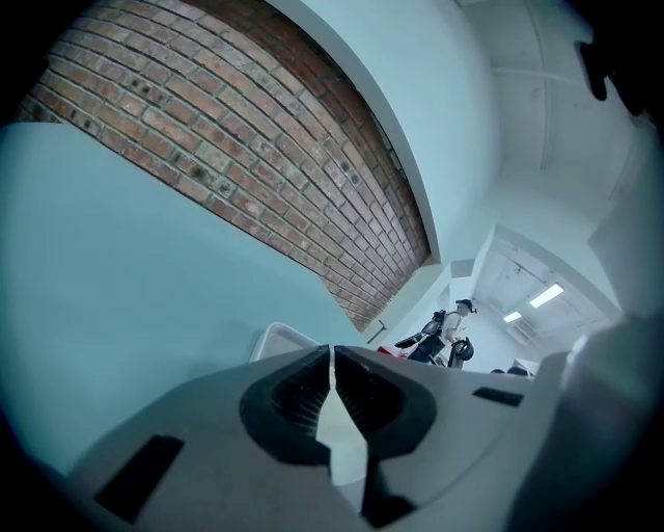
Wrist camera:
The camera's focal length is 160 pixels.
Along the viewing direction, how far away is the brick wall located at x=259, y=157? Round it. ~44 cm
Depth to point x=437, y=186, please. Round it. ~72 cm
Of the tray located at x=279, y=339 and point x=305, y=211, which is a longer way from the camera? point x=305, y=211
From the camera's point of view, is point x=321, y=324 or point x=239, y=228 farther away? point x=239, y=228
